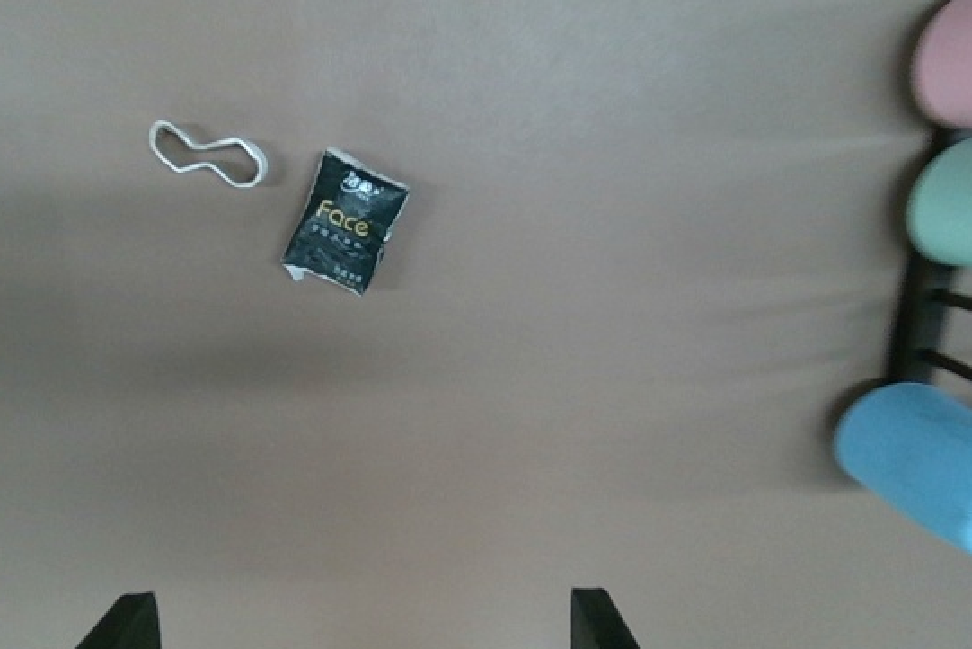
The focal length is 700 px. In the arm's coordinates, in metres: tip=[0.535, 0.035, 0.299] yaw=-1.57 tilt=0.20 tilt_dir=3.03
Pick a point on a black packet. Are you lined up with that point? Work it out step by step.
Black packet: at (354, 205)
Going straight down, the gripper lands at: (399, 299)
Offset right in the picture: about -0.024 m
Offset up in the picture: about 0.062 m
Picture right, in the arm's axes = (cos(yaw), sin(yaw)) = (cos(-1.57), sin(-1.57)) = (0.001, -1.000)
Picture up, in the arm's axes = (-sin(yaw), cos(yaw)) = (1.000, 0.001)
Move = offset right * picture right + offset up * picture up = -0.024 * (0.001, -1.000) + 0.062 * (1.000, 0.001) = (0.062, 0.024) m
Goal = tip + move = (0.535, 0.035) + (0.062, 0.024) = (0.597, 0.059) m
Distance to move = sqrt(0.062^2 + 0.024^2) = 0.066 m
Lined up (within 0.02 m)? 0.066 >= 0.02, so no
